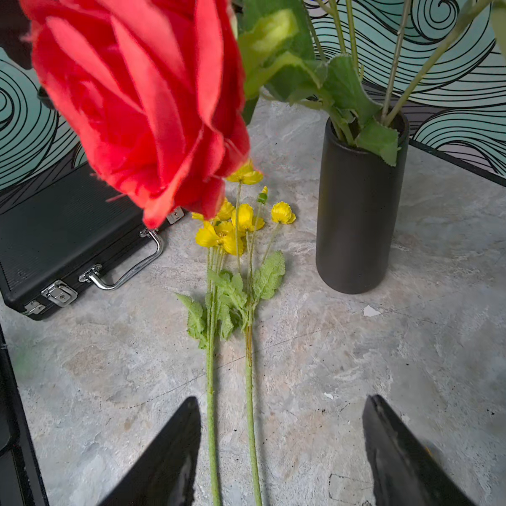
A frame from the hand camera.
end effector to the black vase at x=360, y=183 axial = 19.5 cm
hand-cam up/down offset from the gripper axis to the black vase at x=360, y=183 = 2.3 cm up
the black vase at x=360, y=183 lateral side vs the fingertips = Right
